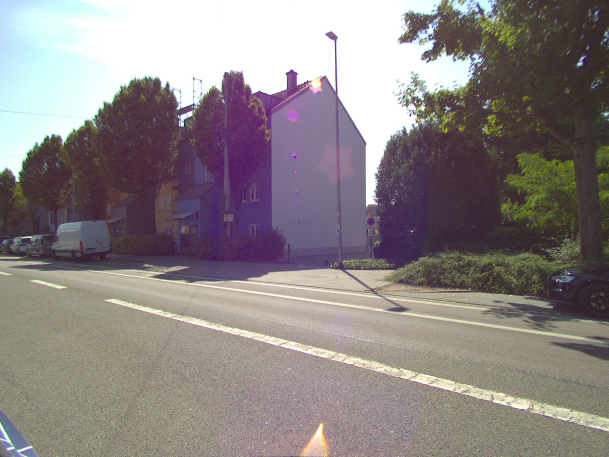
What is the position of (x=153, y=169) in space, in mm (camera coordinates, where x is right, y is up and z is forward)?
(-10808, 4099, 26854)

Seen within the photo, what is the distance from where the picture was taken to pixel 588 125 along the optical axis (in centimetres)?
1017

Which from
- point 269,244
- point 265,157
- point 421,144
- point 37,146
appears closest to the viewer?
point 421,144

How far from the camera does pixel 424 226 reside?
16.0 m

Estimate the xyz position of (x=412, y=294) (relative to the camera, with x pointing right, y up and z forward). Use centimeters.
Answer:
(282, -169, 1007)

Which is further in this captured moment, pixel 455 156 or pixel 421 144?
pixel 421 144

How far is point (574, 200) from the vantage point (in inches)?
524

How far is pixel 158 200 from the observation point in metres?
33.9

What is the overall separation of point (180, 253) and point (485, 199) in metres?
20.0

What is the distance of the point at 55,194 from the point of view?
1638 inches

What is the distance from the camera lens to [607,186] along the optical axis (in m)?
9.93

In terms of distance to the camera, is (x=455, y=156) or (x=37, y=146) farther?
(x=37, y=146)

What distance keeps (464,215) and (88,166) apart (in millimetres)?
33206

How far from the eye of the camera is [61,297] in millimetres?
8984

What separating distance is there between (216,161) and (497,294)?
56.7ft

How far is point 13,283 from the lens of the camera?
38.8 ft

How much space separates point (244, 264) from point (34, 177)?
109 ft

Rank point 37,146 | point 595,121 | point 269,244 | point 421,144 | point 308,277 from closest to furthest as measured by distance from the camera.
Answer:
1. point 595,121
2. point 308,277
3. point 421,144
4. point 269,244
5. point 37,146

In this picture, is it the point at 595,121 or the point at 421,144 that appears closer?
the point at 595,121

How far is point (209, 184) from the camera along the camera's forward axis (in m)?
27.3

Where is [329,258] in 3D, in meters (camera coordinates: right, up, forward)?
(1.91, -2.22, 28.91)

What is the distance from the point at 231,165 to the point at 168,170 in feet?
25.7

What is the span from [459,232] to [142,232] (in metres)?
27.5
